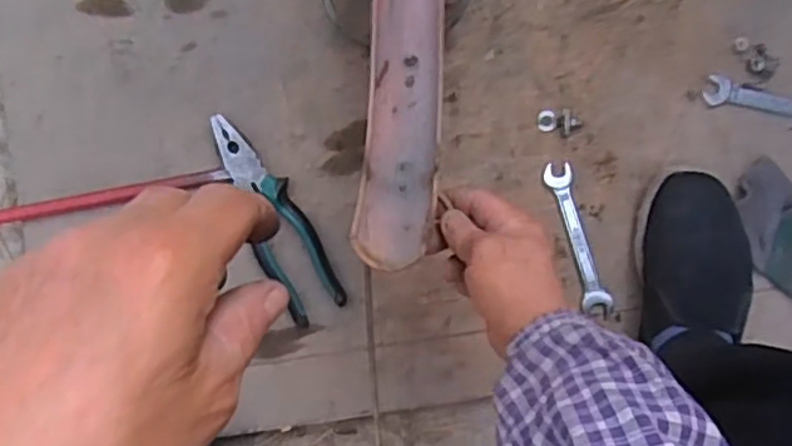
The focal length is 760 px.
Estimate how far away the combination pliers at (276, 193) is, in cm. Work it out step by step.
Edge pixels: (210, 123), (307, 318)
True size across the line of sight ≈ 19.4 cm
Size in the image = sqrt((307 - 210)^2 + (318 - 123)^2) = 218 px
Distance from the camera = focal length * true size / size in the image = 760 * 19.4 / 218 = 67.6 cm
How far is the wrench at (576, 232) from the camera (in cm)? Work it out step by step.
Edge pixels: (551, 162), (598, 316)
True size across the line of sight ≈ 15.0 cm
Size in the image = sqrt((598 - 551)^2 + (316 - 162)^2) = 161 px
Distance from the camera = focal length * true size / size in the image = 760 * 15.0 / 161 = 70.8 cm
